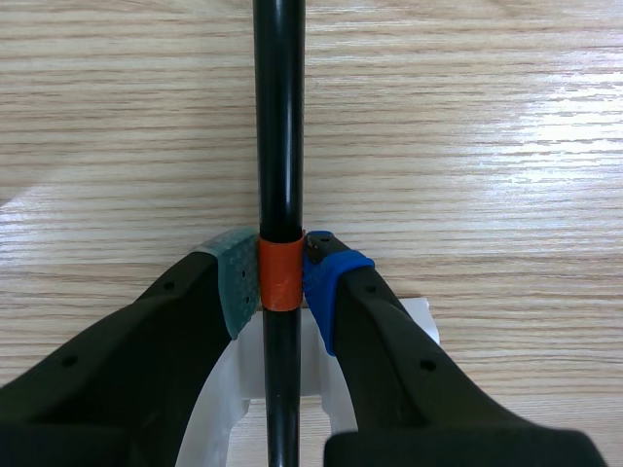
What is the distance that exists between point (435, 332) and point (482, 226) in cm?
4.1

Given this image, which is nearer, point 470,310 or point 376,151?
point 376,151

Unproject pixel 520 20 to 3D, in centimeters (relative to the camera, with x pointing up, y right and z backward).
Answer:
(5.9, 5.7, -10.5)

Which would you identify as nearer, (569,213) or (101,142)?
(101,142)

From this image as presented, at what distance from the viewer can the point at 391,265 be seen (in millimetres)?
142

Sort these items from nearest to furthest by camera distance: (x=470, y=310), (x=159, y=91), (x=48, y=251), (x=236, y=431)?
1. (x=159, y=91)
2. (x=48, y=251)
3. (x=470, y=310)
4. (x=236, y=431)

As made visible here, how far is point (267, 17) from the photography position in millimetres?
82

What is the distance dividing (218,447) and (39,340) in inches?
3.55

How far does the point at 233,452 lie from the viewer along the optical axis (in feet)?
0.629

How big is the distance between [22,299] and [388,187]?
14.1 centimetres

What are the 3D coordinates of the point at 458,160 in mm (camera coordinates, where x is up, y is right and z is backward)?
(23, 46, -123)

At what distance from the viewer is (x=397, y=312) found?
78mm

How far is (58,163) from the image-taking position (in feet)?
0.385

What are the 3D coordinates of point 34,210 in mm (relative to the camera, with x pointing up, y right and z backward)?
(7, -93, -124)

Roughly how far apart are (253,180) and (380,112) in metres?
0.045

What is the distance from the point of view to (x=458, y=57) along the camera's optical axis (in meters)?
0.109

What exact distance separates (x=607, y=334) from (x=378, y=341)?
0.151m

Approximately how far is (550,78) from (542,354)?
0.394ft

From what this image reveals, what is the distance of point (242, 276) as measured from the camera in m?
0.104

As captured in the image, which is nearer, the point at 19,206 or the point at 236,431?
the point at 19,206

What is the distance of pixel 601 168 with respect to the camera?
12.7 centimetres

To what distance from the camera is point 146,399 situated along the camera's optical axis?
0.070m

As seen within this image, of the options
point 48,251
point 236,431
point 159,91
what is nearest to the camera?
point 159,91
